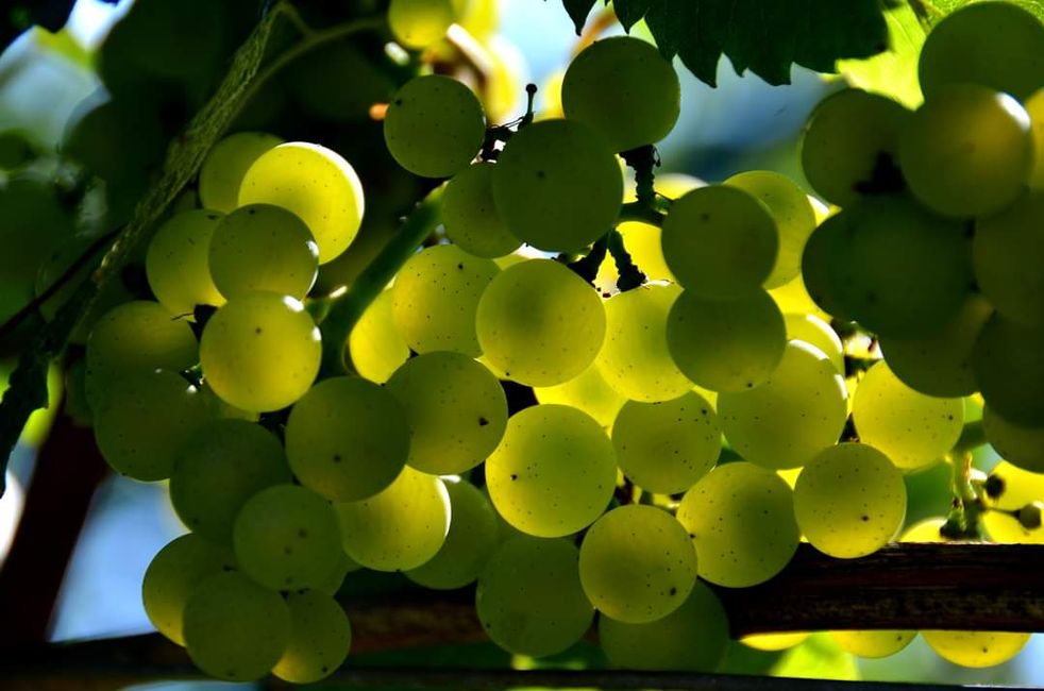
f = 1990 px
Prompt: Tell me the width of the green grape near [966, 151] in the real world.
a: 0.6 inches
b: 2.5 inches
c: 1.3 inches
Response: a

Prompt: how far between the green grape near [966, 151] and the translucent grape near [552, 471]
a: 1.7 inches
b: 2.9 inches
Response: b

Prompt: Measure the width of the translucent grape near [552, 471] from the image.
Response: 0.7 inches

